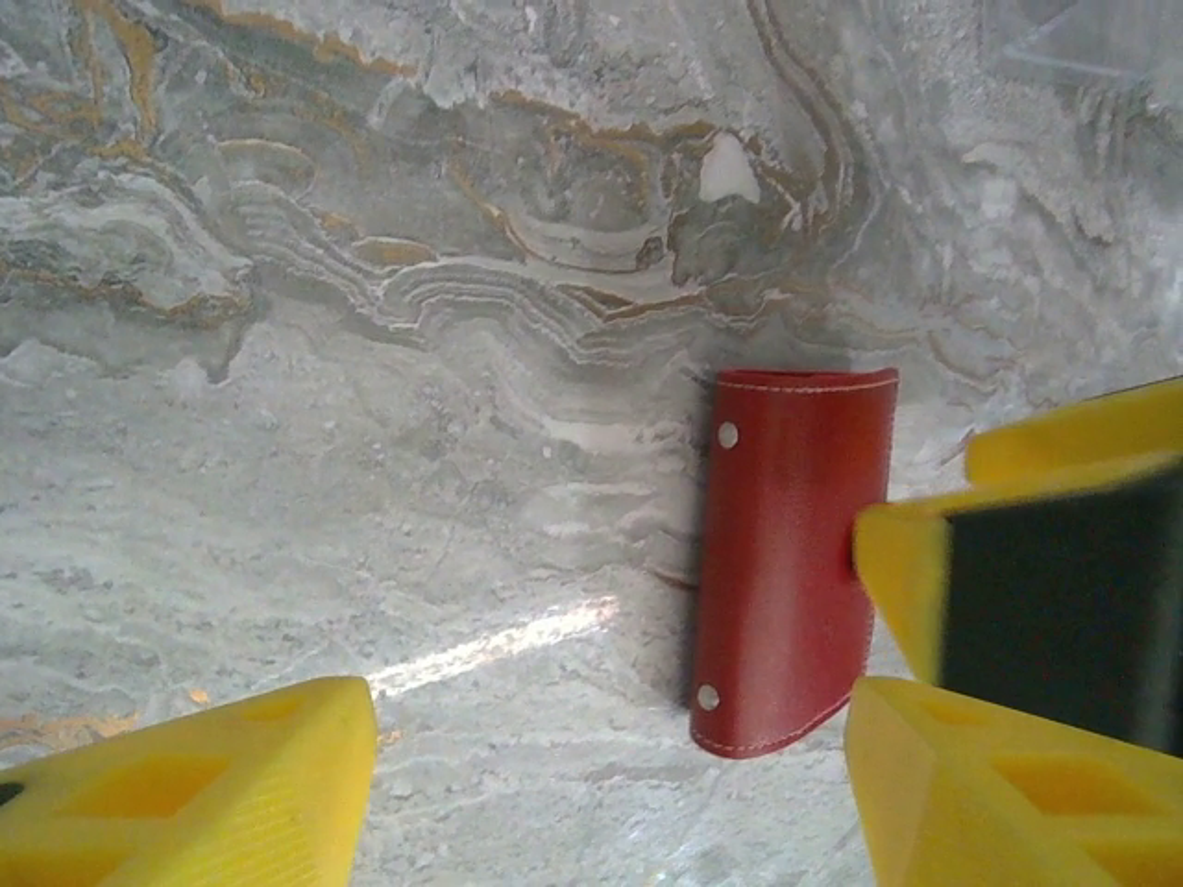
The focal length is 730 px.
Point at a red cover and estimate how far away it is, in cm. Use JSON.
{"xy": [803, 438], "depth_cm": 18.5}
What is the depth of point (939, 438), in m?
0.266
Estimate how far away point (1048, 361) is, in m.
0.300
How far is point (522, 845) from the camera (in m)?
0.190
